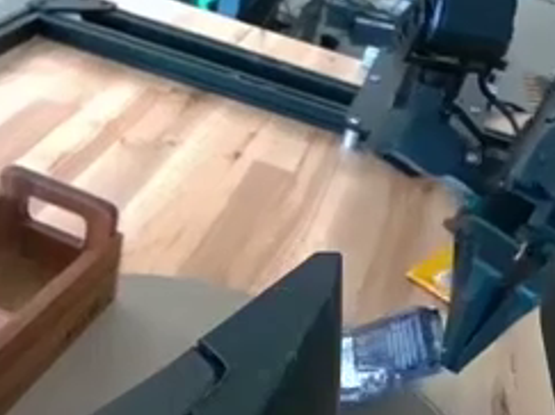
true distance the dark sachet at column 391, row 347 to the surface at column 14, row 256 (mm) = 226
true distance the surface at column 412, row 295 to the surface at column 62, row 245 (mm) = 233
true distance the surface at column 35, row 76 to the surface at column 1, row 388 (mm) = 372
